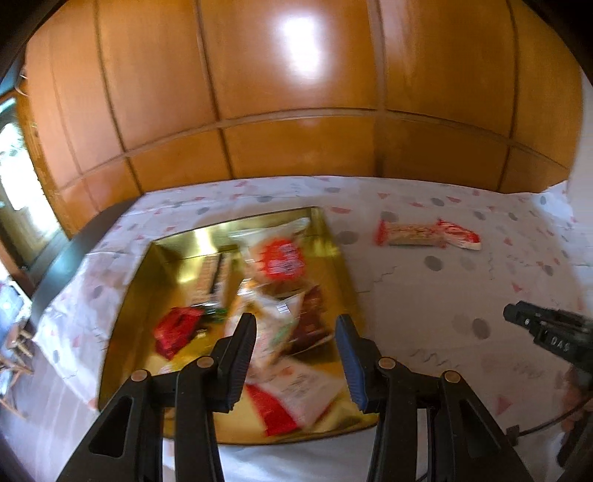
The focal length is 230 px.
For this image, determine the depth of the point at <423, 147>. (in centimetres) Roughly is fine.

44 cm

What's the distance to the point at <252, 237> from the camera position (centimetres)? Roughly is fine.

29 cm

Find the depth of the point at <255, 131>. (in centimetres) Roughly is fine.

49 cm

